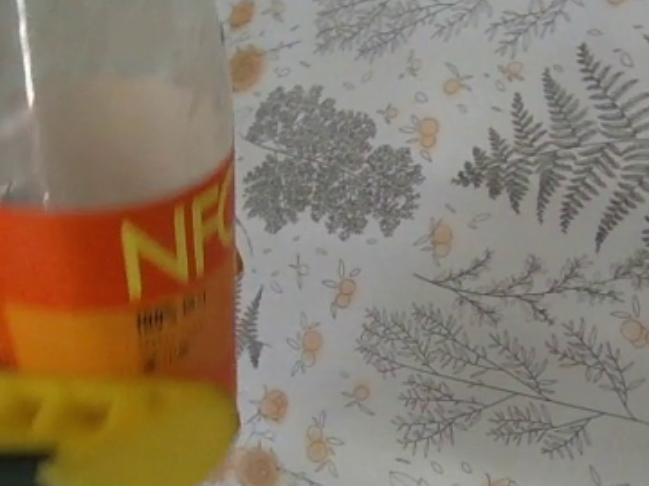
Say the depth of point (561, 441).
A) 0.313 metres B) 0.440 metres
A
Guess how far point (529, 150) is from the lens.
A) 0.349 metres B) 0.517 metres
A
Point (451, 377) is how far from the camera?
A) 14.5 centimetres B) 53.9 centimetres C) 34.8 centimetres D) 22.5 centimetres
C
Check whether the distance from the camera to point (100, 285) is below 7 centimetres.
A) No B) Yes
A
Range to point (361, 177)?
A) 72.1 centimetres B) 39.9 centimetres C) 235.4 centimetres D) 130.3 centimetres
B
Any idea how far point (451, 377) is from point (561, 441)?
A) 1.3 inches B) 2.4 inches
B
